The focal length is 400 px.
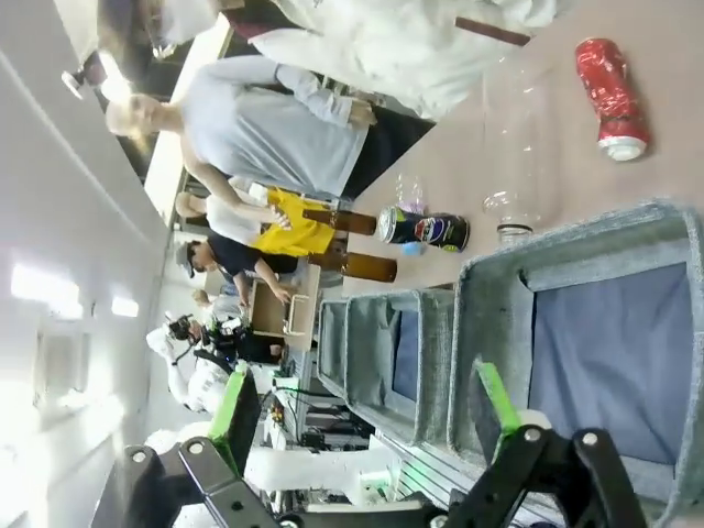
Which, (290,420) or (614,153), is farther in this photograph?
(290,420)

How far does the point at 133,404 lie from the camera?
3.810 m

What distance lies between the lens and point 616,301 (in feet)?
0.997

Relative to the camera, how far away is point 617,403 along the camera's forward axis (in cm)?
28.1

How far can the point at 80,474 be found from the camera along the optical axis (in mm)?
2480

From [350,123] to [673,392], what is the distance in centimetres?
105.1

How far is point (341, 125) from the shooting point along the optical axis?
1.108 metres

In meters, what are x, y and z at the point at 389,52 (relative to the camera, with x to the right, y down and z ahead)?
(0.069, -0.406, 0.660)

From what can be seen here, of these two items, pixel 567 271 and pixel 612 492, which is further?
pixel 567 271

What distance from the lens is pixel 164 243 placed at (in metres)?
4.404

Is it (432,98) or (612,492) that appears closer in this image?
(612,492)

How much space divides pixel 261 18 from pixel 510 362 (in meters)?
0.718

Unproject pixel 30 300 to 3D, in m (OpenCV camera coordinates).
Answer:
(-2.020, 0.182, 1.915)

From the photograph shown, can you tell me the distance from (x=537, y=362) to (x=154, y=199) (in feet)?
14.349

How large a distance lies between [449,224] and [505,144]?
146 mm

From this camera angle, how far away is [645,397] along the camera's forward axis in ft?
0.833

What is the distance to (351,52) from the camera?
68.9cm

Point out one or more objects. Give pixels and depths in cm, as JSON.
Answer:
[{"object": "Can basket", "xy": [492, 319], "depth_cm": 43.8}, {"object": "black can", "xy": [425, 229], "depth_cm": 57.4}, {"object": "red can", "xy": [608, 91], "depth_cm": 29.1}]
